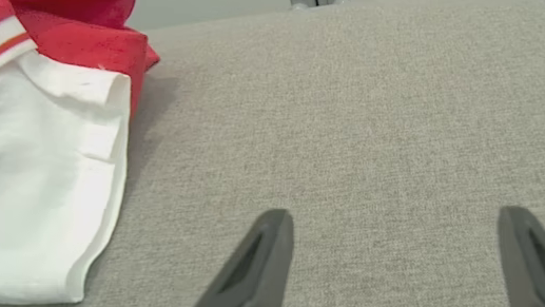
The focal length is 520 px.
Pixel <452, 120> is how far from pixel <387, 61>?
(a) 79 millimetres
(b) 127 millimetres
(a)

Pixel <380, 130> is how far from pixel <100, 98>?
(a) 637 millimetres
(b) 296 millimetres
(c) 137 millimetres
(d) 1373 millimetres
(c)

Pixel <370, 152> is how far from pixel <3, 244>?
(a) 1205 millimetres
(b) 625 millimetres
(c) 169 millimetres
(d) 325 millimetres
(c)

